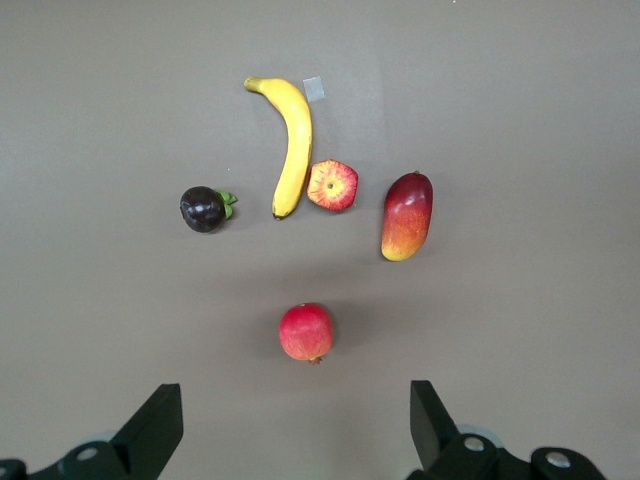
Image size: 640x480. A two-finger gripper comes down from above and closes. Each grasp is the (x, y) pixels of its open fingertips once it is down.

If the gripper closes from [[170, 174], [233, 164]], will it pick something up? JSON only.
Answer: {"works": false, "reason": "misses"}

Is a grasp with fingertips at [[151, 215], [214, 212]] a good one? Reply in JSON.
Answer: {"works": false, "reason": "finger_hits_object"}

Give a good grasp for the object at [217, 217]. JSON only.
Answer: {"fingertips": [[196, 178], [217, 236]]}

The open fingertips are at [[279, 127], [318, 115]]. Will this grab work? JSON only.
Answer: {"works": true}

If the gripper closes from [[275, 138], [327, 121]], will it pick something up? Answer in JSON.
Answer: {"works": true}

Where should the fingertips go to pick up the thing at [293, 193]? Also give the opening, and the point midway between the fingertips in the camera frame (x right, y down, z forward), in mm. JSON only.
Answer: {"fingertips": [[282, 146], [320, 137]], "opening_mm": 54, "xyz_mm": [-30, -140, 532]}

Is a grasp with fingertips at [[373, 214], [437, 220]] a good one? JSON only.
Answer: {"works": true}

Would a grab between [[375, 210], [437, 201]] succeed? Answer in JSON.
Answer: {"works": true}

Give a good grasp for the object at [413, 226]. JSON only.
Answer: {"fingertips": [[376, 214], [434, 218]]}

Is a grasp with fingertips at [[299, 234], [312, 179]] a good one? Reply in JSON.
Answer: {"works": false, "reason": "finger_hits_object"}

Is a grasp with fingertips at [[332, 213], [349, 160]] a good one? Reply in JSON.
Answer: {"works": true}

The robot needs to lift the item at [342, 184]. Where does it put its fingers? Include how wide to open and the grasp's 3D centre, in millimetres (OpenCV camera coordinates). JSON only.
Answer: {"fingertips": [[303, 177], [362, 191]], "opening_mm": 83, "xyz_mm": [13, -81, 524]}

